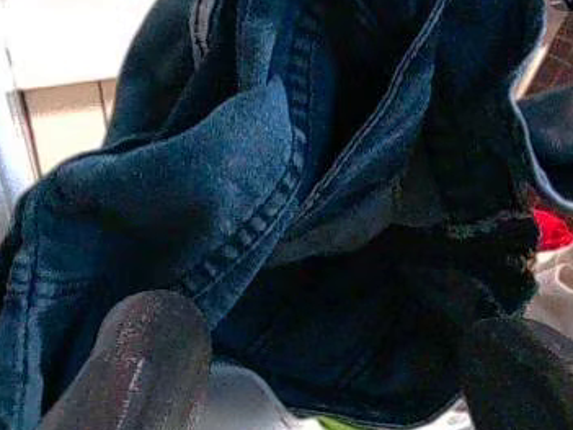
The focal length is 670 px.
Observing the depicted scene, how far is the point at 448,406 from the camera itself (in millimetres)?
304

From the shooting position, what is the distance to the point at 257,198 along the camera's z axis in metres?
0.21

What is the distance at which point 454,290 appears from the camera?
29.9 centimetres

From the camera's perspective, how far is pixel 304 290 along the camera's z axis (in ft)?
1.07

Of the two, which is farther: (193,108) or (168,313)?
(193,108)

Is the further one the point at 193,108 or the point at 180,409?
the point at 193,108

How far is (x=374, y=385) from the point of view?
313 mm

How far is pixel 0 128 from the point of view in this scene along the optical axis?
0.30 meters

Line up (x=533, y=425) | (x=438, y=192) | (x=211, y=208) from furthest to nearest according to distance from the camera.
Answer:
(x=438, y=192) → (x=211, y=208) → (x=533, y=425)

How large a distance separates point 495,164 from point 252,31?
9.9 cm

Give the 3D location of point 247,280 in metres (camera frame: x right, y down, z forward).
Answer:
(-0.013, 0.022, 0.220)

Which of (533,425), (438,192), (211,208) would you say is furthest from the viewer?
(438,192)

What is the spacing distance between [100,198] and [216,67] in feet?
0.19

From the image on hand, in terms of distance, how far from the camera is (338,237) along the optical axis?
28.0 cm

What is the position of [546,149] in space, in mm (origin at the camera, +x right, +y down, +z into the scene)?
(92, -23, 239)

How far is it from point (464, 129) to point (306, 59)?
63mm

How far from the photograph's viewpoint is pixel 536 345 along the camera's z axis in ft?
0.28

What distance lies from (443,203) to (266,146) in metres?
0.09

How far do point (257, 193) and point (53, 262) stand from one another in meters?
0.08

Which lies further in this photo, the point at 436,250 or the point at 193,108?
the point at 436,250

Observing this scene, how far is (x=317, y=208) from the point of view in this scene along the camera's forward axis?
0.776 ft

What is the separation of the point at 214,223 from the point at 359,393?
0.14 m

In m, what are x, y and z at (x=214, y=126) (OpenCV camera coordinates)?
(-0.022, -0.026, 0.203)
